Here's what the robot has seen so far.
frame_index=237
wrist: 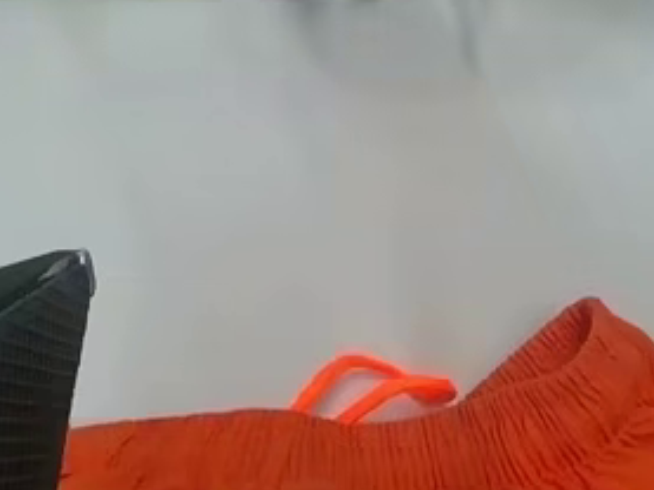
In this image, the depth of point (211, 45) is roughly 44.0 cm.
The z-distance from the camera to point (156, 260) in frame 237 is 34.8 cm.
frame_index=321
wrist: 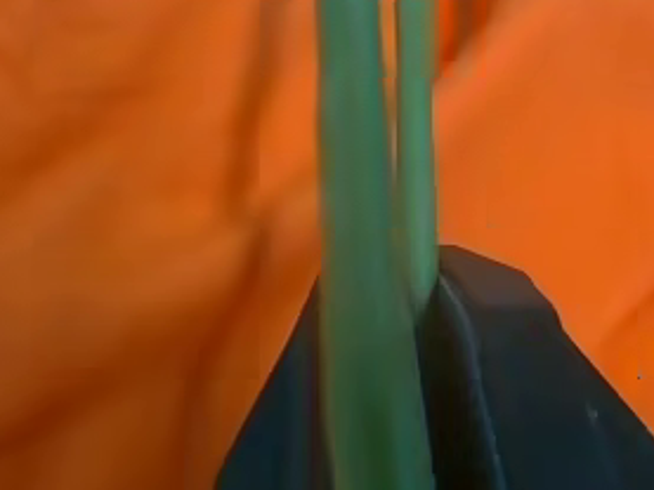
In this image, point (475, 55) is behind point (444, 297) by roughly 9.6 cm.
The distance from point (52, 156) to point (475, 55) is 7.9 cm.
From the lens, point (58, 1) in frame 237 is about 48.8 cm away.
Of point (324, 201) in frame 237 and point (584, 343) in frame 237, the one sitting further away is point (324, 201) in frame 237.
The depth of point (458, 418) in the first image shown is 26.9 cm.
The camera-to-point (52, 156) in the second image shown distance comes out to 15.6 cm.
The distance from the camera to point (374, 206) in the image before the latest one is 35.4 cm.
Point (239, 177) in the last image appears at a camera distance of 16.3 cm.
